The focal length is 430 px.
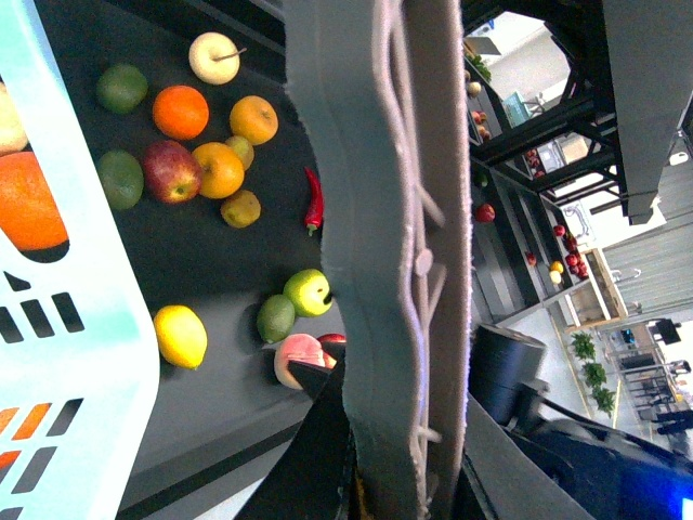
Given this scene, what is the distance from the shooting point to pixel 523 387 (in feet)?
1.022

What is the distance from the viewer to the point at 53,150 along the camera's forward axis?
7.73 inches

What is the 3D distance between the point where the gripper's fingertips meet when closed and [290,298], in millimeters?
592

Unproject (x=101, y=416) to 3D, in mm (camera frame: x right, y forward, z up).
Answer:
(-125, 218, -78)

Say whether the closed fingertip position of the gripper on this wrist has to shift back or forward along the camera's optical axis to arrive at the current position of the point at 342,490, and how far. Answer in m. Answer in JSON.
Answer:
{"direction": "back", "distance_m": 0.040}

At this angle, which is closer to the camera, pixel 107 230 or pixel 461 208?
pixel 461 208

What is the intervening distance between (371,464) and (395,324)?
2.1 cm

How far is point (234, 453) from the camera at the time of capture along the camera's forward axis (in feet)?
1.822

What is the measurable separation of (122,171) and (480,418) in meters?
0.541

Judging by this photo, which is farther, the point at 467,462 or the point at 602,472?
the point at 602,472

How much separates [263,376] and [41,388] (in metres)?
0.403

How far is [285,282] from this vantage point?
0.726m

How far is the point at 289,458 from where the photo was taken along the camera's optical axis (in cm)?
6.5

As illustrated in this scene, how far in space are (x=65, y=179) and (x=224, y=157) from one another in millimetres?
434

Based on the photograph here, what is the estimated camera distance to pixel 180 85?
689 mm

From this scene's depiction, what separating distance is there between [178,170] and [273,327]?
253 millimetres

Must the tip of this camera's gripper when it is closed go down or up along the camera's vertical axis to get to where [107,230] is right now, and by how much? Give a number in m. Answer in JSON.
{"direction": "up", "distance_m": 0.038}

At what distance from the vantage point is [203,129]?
27.30 inches

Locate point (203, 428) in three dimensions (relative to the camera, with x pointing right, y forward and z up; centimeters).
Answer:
(-17.8, 53.4, -20.4)

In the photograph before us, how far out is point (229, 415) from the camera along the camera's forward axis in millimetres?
568

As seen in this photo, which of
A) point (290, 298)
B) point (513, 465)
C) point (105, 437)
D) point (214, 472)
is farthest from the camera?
point (290, 298)

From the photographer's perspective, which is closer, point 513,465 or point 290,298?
point 513,465

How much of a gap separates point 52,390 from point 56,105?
0.153 m

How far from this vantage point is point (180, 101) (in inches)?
23.84

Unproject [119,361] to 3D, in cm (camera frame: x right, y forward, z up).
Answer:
(-12.3, 23.4, -5.3)

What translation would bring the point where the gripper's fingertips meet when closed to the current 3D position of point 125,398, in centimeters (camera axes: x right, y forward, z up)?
(-12.4, 12.1, -4.8)

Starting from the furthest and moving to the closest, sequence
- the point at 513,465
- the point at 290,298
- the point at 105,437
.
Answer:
the point at 290,298
the point at 105,437
the point at 513,465
